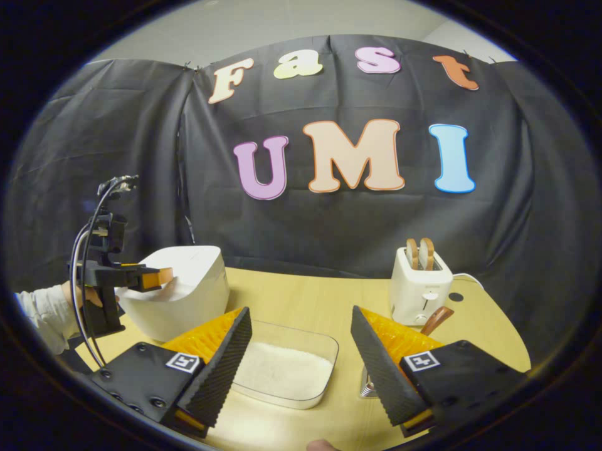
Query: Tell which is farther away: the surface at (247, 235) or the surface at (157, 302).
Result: the surface at (247, 235)
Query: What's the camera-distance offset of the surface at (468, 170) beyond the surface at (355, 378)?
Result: 0.289 meters
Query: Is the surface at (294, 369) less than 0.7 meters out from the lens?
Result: yes
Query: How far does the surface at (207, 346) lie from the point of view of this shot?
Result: 0.081 meters
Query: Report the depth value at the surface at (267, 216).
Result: 0.879 meters
